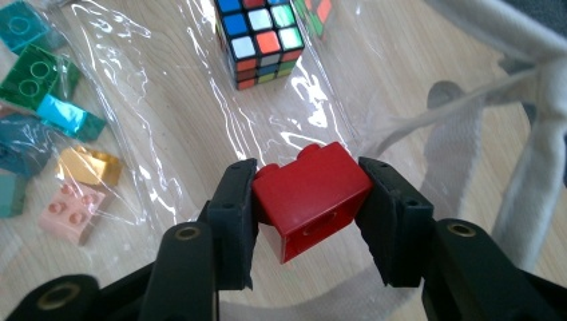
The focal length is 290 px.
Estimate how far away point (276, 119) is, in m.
0.270
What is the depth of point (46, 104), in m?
0.208
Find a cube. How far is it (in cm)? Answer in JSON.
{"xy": [309, 193], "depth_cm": 8.7}
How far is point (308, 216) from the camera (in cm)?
8.3
